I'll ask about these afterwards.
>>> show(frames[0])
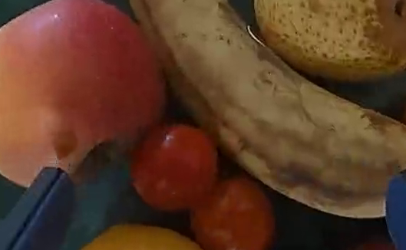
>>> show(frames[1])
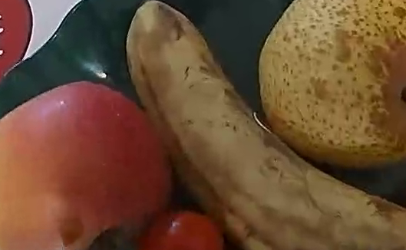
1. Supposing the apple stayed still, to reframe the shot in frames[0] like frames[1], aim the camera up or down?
up
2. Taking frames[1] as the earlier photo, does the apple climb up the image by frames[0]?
yes
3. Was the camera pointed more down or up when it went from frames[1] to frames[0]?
down
